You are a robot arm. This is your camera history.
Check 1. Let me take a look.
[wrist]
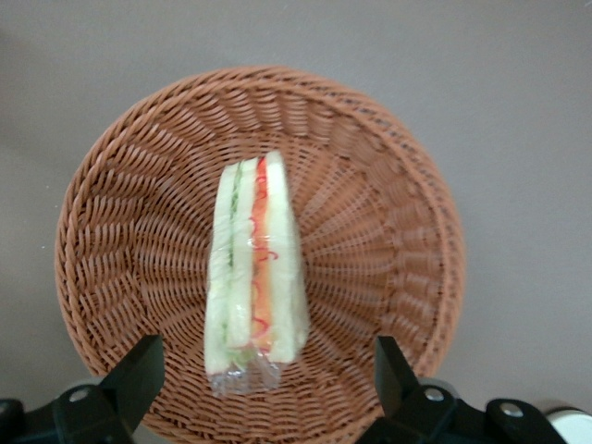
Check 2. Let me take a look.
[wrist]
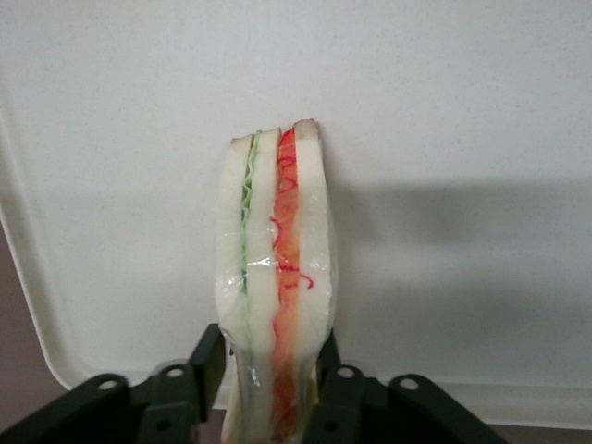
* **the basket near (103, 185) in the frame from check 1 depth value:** 25.6cm
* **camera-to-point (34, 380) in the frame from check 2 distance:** 27.3cm
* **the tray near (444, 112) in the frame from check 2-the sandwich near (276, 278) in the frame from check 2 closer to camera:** The sandwich
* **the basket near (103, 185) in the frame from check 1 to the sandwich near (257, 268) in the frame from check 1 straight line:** 13.8cm
